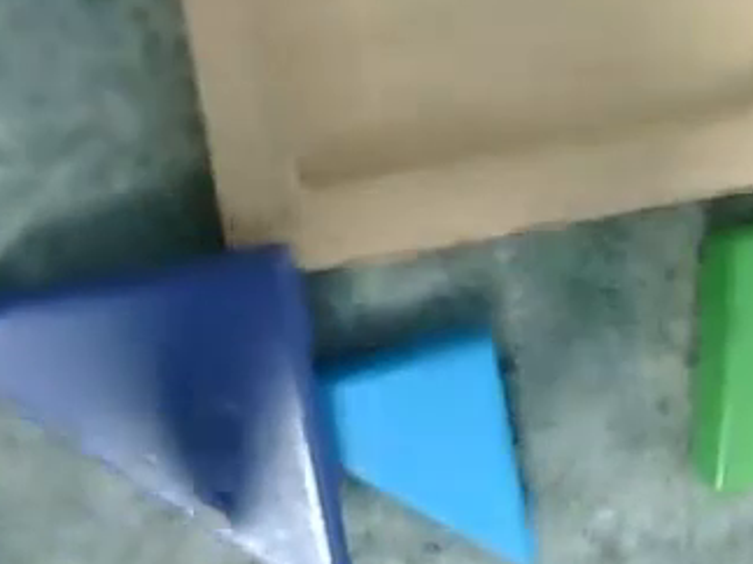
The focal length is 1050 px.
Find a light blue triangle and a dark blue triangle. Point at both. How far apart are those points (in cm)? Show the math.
Light blue triangle: pixel (420, 418), depth ≈ 14.0 cm
Dark blue triangle: pixel (171, 371), depth ≈ 13.1 cm
Offset across the image ≈ 3.3 cm
Depth offset = 14.0 - 13.1 = 0.9 cm
Total distance = √(offset across the image² + depth offset²) = √(3.3² + 0.9²) = 3.4 cm
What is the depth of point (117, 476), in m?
0.146
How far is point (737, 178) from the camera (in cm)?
13.4
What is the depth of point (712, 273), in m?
0.142
